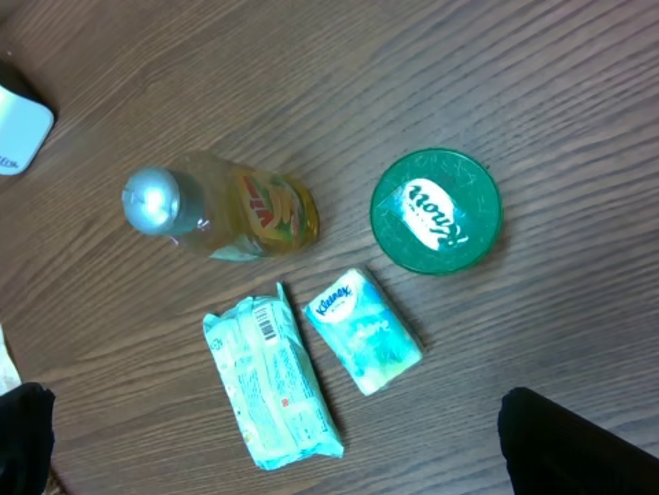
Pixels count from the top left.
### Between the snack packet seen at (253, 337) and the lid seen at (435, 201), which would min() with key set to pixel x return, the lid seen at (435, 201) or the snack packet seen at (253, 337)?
the snack packet

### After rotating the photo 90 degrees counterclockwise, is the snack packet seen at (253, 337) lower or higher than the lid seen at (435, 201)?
lower

